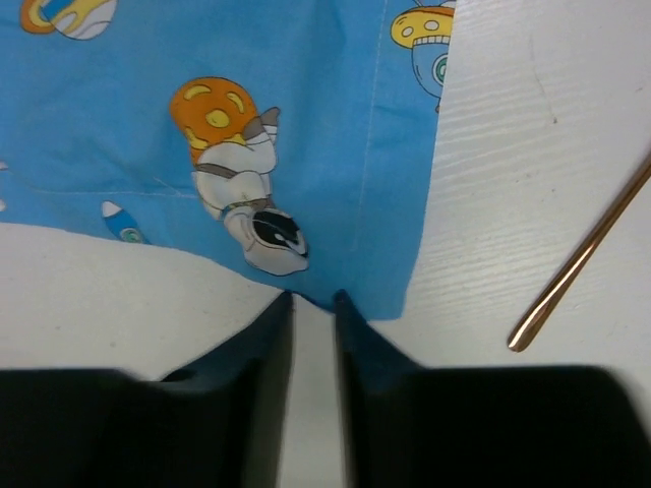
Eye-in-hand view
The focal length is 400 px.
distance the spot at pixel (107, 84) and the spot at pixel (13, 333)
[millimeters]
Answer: 174 millimeters
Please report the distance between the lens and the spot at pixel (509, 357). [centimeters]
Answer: 22.8 centimeters
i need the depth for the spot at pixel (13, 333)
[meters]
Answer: 0.245 meters
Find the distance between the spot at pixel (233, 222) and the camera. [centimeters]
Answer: 18.2 centimeters
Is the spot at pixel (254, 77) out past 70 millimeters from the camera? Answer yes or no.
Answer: Yes
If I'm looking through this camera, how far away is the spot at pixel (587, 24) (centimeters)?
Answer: 17.6 centimeters
